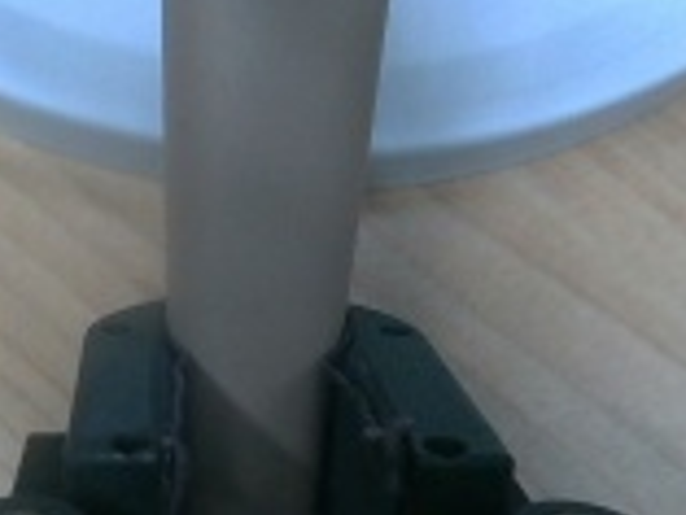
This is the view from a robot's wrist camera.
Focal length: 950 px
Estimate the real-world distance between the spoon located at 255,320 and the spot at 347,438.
Approximately 1.4 centimeters
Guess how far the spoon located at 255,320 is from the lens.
Approximately 8.3 centimeters
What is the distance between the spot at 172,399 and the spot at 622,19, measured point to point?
Approximately 8.9 centimeters
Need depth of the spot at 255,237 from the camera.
Approximately 7.9 centimeters
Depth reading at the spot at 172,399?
Approximately 8.3 centimeters
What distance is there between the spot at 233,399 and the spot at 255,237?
Approximately 1.7 centimeters
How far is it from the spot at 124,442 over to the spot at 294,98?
Approximately 3.0 centimeters
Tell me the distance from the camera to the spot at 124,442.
Approximately 7.5 centimeters
